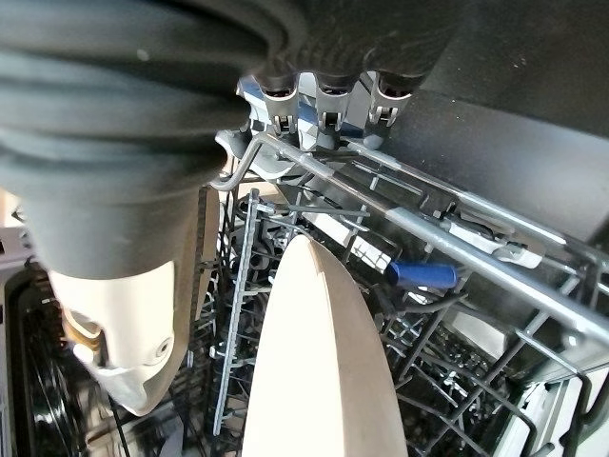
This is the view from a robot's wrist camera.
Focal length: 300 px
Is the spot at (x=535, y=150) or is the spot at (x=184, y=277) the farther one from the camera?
the spot at (x=535, y=150)
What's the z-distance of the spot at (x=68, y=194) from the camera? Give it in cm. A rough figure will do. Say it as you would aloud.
six centimetres
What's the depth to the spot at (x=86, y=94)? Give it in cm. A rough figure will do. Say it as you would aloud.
five centimetres
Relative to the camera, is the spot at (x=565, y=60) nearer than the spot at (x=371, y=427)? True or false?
false
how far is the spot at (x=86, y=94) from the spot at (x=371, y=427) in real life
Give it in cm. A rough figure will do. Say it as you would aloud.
nine centimetres
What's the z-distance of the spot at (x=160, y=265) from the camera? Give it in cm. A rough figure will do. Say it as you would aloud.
eight centimetres
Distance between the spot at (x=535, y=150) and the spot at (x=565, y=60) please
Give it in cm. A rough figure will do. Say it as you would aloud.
four centimetres
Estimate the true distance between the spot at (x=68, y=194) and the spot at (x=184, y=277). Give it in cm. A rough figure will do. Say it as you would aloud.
five centimetres
